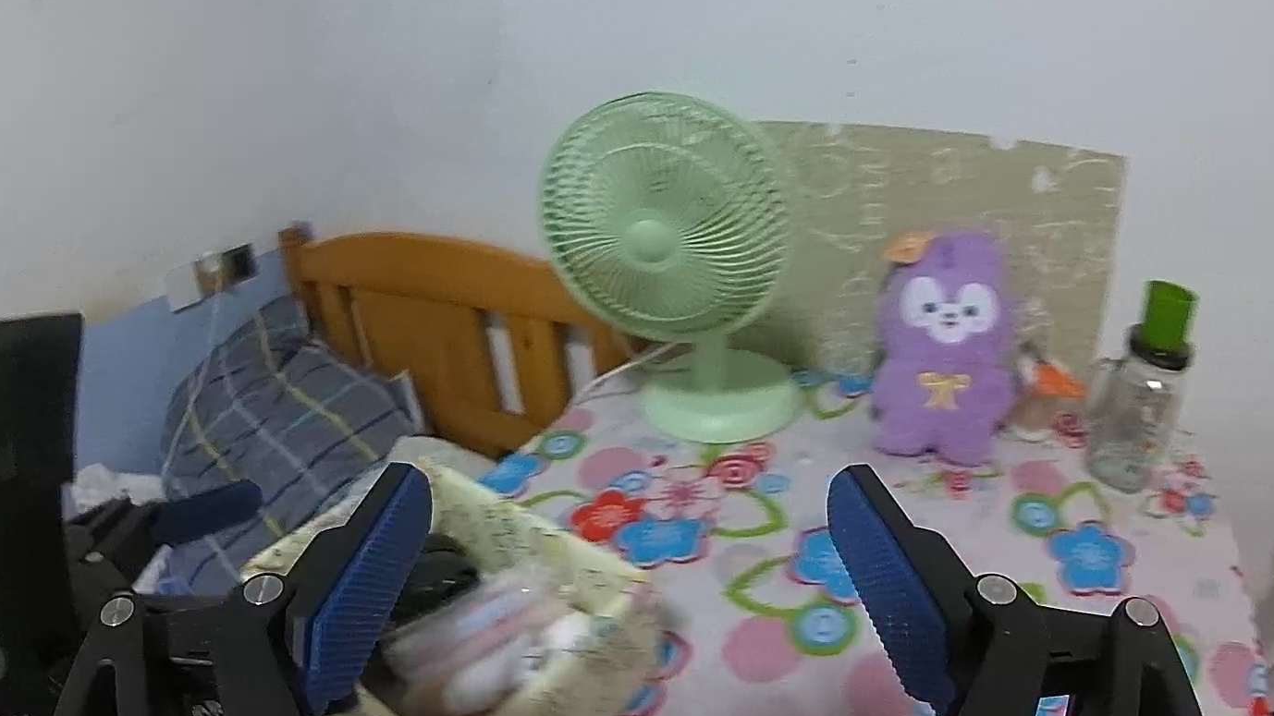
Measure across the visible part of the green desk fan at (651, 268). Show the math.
Actual span ≈ 20.1 cm
Edge pixels: (558, 273), (787, 263)
Span in the image = √((787 − 558)² + (273 − 263)²) = 229 px
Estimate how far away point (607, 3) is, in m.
0.619
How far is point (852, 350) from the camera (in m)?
0.622
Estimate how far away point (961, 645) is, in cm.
6.4
